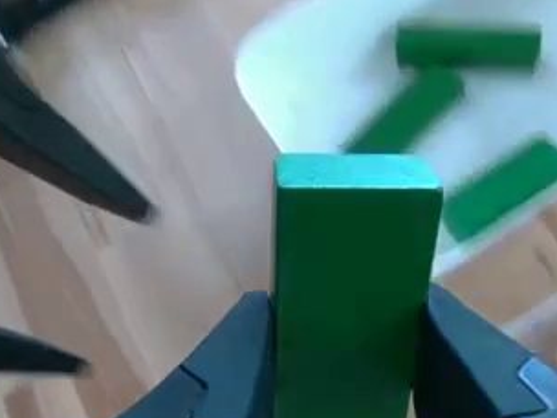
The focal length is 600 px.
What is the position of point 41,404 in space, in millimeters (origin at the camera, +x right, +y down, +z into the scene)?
(-136, 112, 339)

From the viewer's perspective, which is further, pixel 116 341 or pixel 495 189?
pixel 116 341

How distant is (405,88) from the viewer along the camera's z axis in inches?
12.94

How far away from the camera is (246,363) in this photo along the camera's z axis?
0.247 ft

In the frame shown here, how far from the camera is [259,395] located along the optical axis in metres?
0.072

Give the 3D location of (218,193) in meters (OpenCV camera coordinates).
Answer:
(-0.035, -0.009, 0.353)

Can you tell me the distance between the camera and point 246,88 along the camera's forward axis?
0.284 meters

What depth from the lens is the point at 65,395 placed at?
33.8cm

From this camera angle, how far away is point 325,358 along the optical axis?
0.096 metres

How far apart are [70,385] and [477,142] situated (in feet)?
0.874

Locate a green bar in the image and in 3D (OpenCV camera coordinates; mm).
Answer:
(356, 321), at (12, 18, 94)

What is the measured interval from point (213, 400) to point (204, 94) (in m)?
0.326

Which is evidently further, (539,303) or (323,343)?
(539,303)

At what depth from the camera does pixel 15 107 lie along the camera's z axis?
0.440 feet

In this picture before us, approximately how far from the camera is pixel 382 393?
0.099m

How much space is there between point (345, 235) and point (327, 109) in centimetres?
27.0

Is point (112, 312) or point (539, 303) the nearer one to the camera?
point (539, 303)

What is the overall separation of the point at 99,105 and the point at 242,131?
10.2 cm
